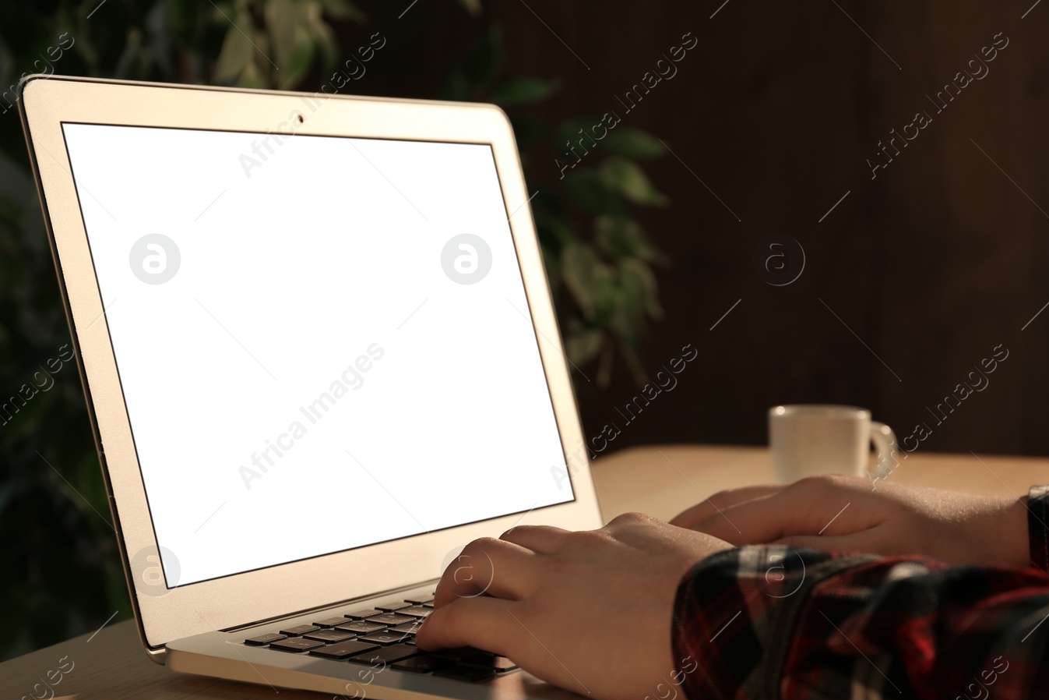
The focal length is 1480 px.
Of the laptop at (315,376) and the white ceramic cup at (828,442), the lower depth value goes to the laptop.
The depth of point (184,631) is 60.7 cm.
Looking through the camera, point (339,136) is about 72.3 cm away.
